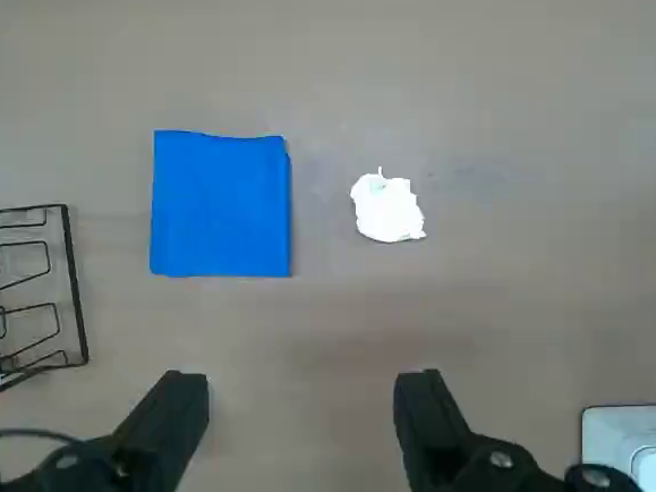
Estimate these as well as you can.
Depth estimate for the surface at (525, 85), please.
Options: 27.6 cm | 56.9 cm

56.9 cm

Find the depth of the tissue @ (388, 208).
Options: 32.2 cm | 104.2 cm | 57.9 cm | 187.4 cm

57.9 cm

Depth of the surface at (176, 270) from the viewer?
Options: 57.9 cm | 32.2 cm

57.9 cm

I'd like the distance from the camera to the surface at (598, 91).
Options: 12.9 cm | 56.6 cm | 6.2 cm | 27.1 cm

56.6 cm

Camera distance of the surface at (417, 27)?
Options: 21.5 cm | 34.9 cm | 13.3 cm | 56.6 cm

56.6 cm

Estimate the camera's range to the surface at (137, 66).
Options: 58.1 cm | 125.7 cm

58.1 cm

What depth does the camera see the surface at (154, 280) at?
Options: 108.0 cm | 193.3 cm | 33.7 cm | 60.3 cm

60.3 cm

